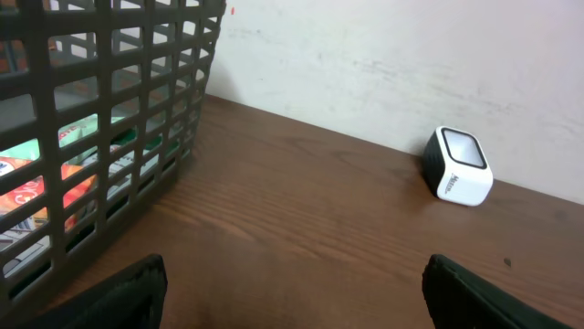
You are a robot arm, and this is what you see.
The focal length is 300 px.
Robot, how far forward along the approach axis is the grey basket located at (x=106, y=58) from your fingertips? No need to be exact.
about 101 millimetres

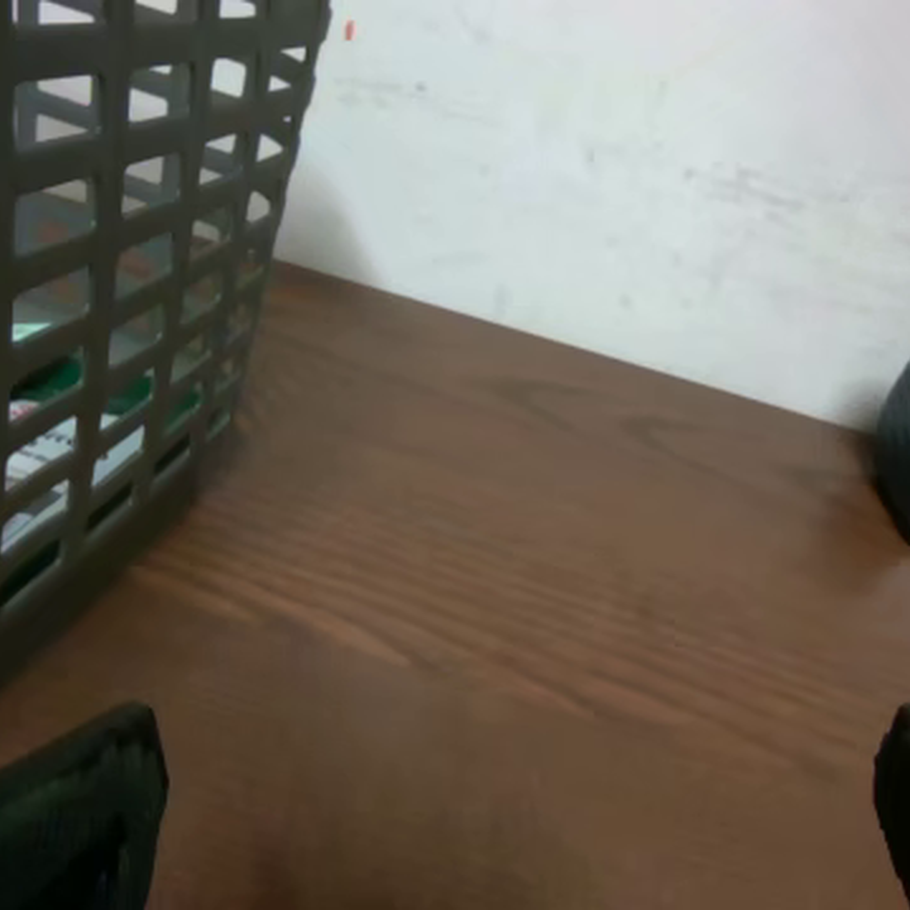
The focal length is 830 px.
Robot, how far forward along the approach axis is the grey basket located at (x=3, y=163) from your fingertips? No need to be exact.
about 101 millimetres

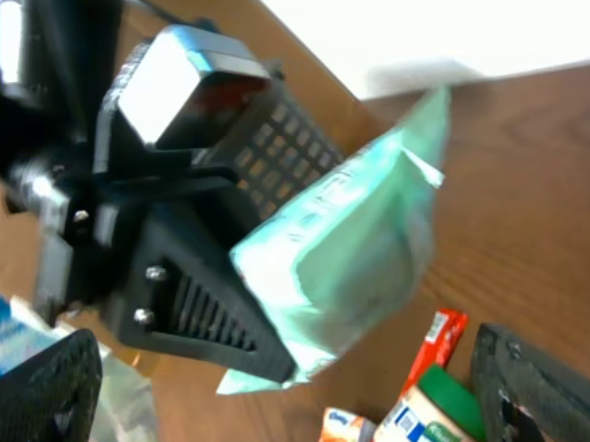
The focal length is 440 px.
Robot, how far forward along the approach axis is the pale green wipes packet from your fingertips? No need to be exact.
about 32 millimetres

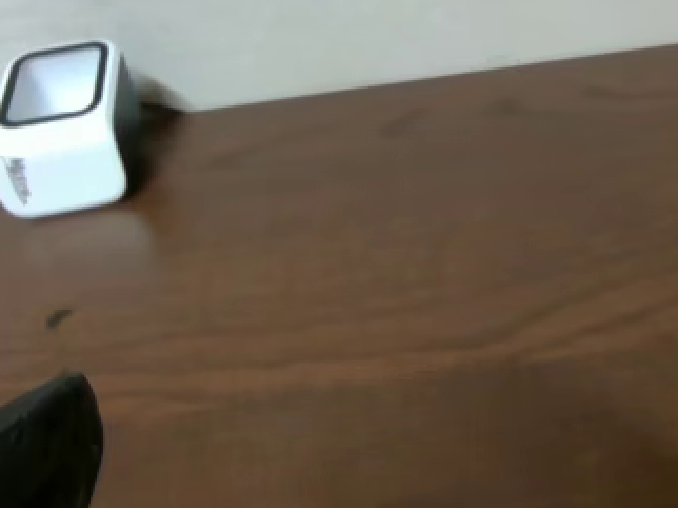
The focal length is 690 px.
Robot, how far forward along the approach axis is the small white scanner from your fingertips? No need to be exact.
about 362 millimetres

